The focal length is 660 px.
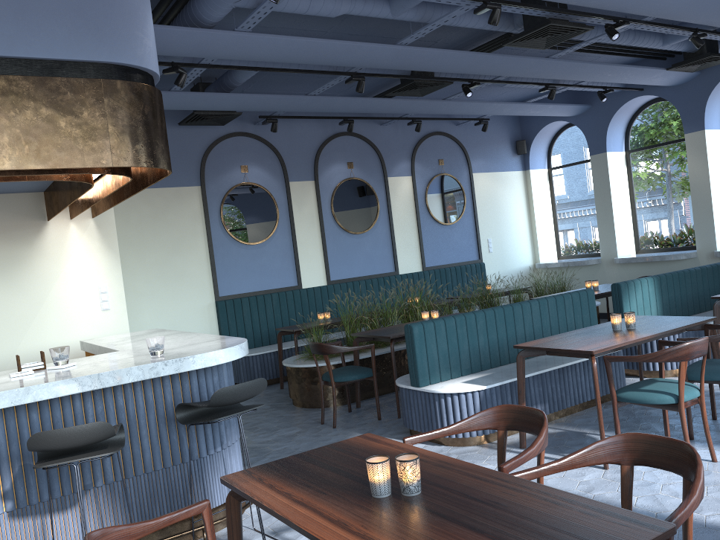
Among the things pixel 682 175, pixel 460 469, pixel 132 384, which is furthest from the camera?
pixel 682 175

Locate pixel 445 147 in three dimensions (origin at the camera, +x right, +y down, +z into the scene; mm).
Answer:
(1412, -2029, 10967)

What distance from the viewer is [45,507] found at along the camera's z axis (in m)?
3.40

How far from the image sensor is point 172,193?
846 centimetres

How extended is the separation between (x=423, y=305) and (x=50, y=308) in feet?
13.7

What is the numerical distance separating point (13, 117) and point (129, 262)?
4.82m

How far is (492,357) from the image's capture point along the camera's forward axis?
18.2ft

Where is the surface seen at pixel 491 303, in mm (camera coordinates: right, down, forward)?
(1713, 442, 8617)

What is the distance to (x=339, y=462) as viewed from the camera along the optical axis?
254 cm

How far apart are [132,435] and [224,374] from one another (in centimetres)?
66

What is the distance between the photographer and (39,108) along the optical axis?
3.54m

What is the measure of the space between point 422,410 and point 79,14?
360 centimetres

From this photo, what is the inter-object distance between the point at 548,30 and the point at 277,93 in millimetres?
4182

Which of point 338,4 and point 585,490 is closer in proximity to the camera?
point 585,490

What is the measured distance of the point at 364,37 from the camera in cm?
728

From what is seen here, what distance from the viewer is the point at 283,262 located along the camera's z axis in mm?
9264

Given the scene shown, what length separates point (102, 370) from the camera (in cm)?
345

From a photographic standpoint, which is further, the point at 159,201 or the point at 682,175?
the point at 682,175

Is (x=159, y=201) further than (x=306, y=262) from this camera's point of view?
No

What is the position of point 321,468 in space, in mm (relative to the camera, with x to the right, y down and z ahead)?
(-145, 752, 2494)

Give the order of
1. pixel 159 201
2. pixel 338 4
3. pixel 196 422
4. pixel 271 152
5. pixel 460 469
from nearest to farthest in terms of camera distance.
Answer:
pixel 460 469 < pixel 196 422 < pixel 338 4 < pixel 159 201 < pixel 271 152

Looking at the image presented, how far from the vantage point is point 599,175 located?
420 inches

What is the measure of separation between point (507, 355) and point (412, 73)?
152 inches
